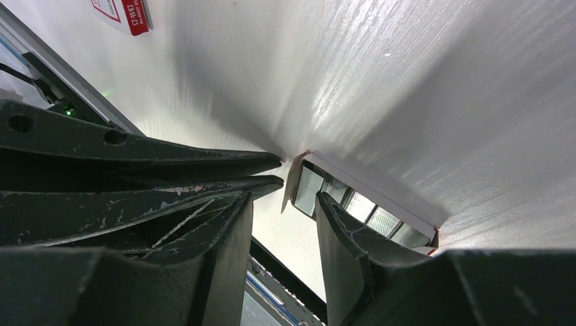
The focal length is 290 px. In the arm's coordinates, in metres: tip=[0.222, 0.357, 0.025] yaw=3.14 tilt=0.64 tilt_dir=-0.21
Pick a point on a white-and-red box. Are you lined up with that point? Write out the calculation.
White-and-red box: at (123, 13)
Where the gripper would land if lowered vertically: (299, 180)
Error right in the image ≈ -0.107 m
Error up in the image ≈ 0.068 m
Image right, in the arm's axes = (cos(yaw), sin(yaw)) = (cos(3.14), sin(3.14)) = (-1.000, 0.002)
Image up, in the arm's axes = (-sin(yaw), cos(yaw)) = (-0.002, -1.000)
Move = error right × image right + error up × image up = -0.107 × (-1.000, 0.002) + 0.068 × (-0.002, -1.000) = (0.107, -0.068) m
Target = tip + move = (0.222, 0.357) + (0.107, -0.068) = (0.329, 0.289) m
Distance to move = √(0.107² + (-0.068)²) = 0.127 m
Lined up (within 0.02 m)? 0.127 ≥ 0.02, so no
